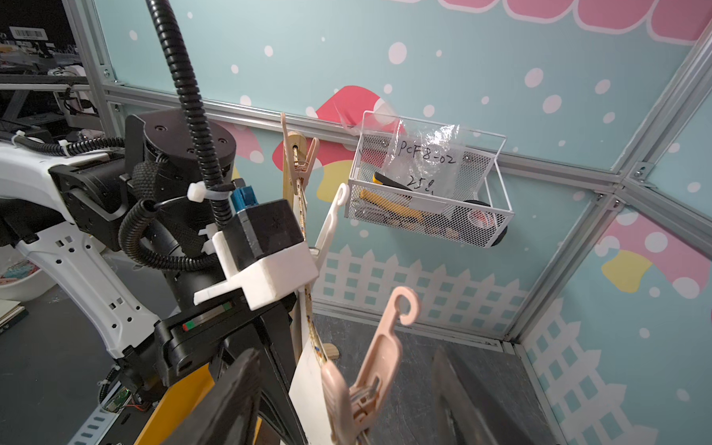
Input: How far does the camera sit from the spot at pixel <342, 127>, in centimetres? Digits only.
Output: 49.7
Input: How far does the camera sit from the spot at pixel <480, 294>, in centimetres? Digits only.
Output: 70.9
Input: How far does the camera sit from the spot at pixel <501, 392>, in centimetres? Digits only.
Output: 59.9
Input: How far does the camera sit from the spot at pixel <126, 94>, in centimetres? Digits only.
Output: 50.0
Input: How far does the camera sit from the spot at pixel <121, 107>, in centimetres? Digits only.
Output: 52.8
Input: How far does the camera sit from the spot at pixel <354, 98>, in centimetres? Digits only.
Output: 49.6
